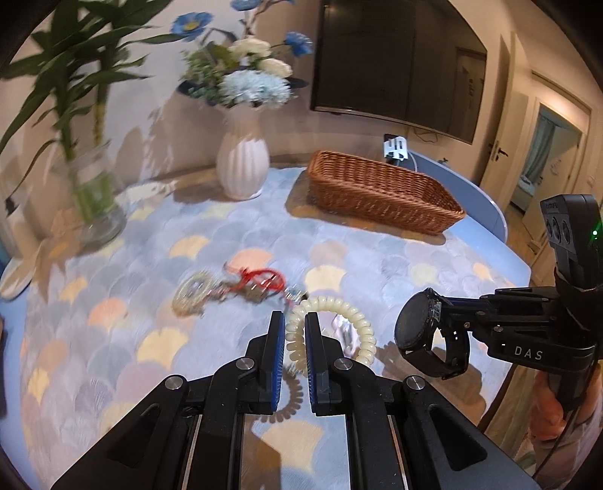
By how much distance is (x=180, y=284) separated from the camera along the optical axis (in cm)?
24.9

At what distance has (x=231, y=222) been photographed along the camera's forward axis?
345 millimetres

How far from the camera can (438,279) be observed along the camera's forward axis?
0.956 feet

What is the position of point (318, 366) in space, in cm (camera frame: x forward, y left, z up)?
(7.5, -0.7, -3.8)

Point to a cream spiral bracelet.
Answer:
(331, 332)

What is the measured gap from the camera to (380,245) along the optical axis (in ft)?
1.095

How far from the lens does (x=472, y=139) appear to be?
0.766 m

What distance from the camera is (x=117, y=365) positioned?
0.160m

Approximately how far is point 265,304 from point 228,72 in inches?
13.58

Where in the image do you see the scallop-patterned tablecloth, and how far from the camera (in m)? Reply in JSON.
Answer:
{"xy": [377, 272], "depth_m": 0.290}

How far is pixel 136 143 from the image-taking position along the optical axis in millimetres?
327

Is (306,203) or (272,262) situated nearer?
(272,262)

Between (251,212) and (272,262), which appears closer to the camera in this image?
(272,262)

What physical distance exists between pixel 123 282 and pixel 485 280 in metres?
0.545

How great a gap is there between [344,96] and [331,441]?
0.536 metres

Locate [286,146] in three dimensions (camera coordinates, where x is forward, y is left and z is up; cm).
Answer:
(51.8, 2.4, 26.9)

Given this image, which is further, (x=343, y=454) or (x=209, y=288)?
(x=209, y=288)

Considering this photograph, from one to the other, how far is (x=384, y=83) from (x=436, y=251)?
0.396m

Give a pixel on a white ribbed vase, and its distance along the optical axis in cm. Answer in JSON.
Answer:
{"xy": [242, 163], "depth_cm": 34.6}

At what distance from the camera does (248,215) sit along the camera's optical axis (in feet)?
1.192
